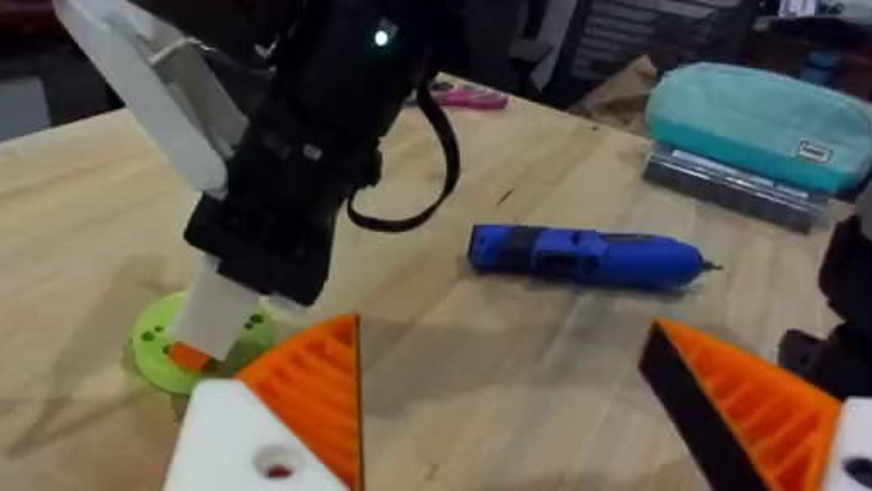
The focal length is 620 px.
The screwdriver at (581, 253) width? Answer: 4.8 cm
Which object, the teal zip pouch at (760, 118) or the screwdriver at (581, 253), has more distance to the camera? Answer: the teal zip pouch
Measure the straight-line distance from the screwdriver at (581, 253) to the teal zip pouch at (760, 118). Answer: 36.6 cm
